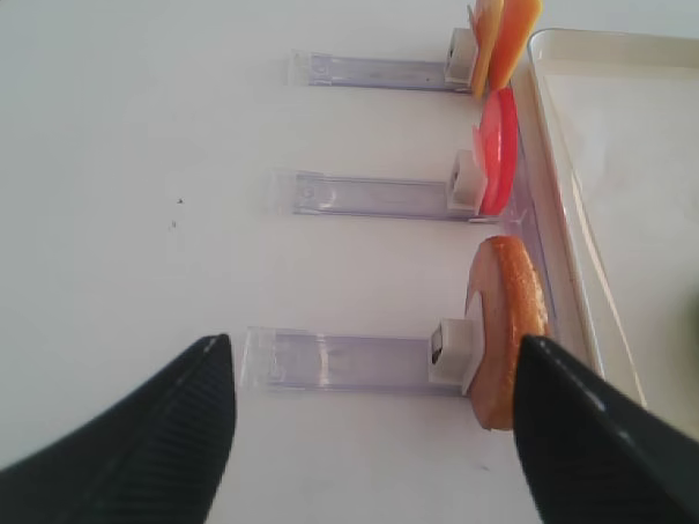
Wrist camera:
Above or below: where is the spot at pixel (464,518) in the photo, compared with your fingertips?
below
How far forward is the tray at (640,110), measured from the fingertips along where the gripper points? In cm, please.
37.2
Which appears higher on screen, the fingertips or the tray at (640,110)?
the tray at (640,110)
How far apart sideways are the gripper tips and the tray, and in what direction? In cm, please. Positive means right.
+22.7
